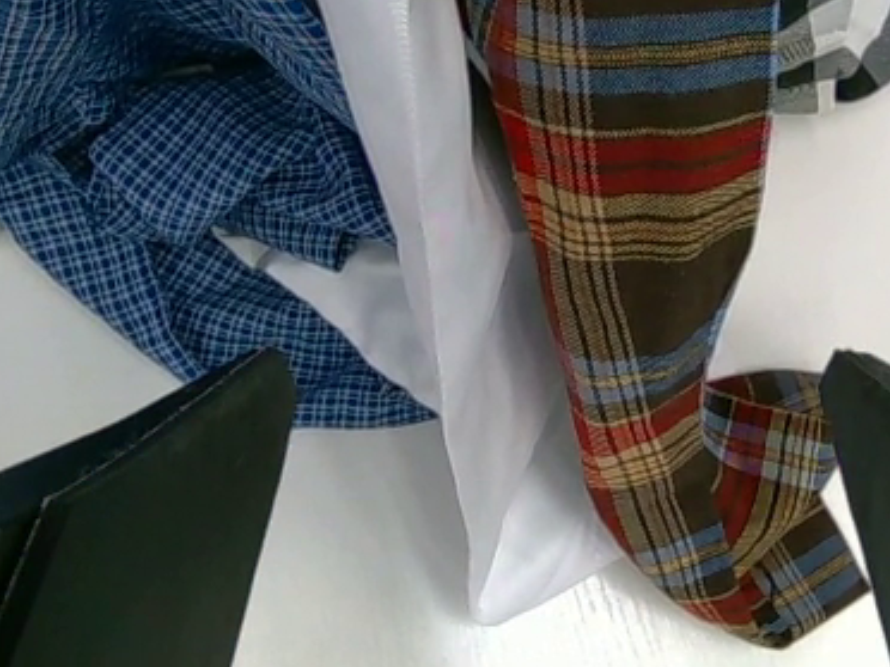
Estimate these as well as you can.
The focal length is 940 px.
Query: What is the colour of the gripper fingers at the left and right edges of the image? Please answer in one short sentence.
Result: The gripper fingers are black.
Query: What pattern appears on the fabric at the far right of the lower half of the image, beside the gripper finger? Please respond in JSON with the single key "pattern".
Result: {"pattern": "plaid"}
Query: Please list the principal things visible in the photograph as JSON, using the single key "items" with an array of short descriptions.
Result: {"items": ["blue fabric", "plain white fabric", "brown and red fabric", "black and white fabric", "two gripper fingers", "white surface"]}
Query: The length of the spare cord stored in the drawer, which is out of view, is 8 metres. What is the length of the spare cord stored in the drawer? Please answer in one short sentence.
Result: The spare cord is 8 metres long.
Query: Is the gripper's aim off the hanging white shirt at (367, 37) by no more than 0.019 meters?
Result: nope
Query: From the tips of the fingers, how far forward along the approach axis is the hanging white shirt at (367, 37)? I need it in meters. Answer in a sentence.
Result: That'd be 0.071 meters.
